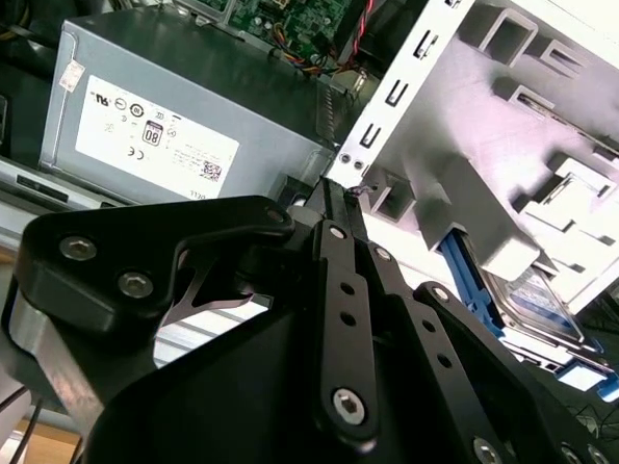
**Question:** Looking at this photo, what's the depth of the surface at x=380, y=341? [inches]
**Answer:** 3.7 in

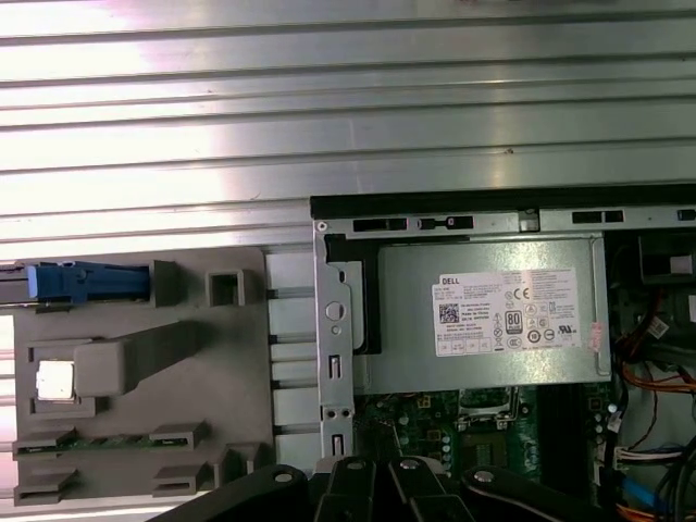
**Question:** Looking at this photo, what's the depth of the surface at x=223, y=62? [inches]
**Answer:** 15.2 in

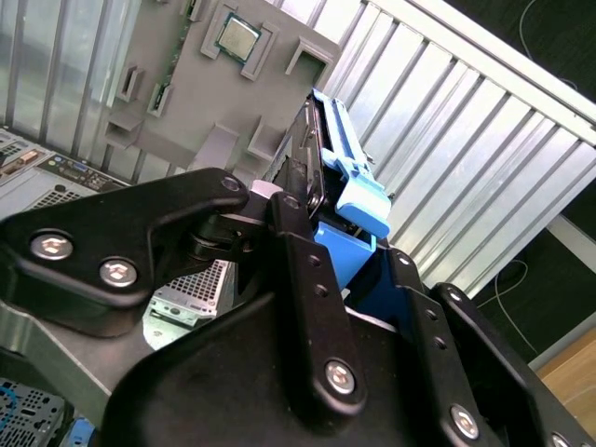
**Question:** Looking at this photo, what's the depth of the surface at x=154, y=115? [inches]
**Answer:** 17.1 in

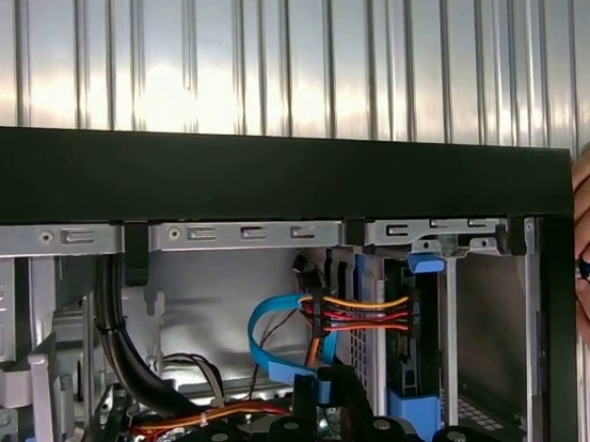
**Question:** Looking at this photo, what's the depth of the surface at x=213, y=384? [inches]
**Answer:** 11.1 in

